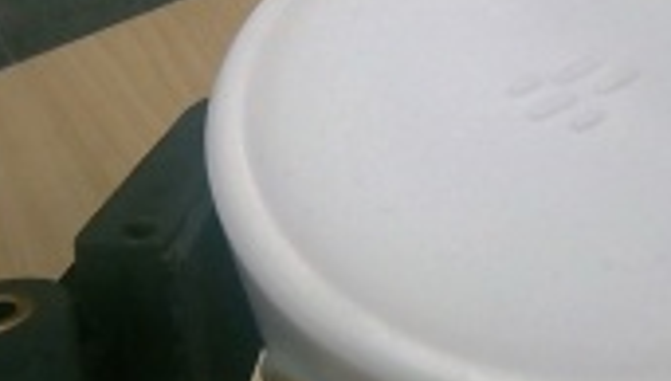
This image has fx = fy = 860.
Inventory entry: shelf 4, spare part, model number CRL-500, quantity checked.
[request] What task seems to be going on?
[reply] Perhaps approaching or handling a rounded white object.
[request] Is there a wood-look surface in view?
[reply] Yes, a light wood-look surface is visible.
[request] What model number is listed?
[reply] The listed model number is CRL-500.
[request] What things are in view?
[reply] A rounded white object, dark gripper parts and a wood-look surface.
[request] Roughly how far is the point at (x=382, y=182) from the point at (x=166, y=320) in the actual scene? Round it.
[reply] 0.02 m
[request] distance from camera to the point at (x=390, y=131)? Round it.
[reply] 0.08 m
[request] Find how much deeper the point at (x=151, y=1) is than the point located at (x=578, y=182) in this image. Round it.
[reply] 1.53 m
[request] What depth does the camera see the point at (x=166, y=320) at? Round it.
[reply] 0.08 m
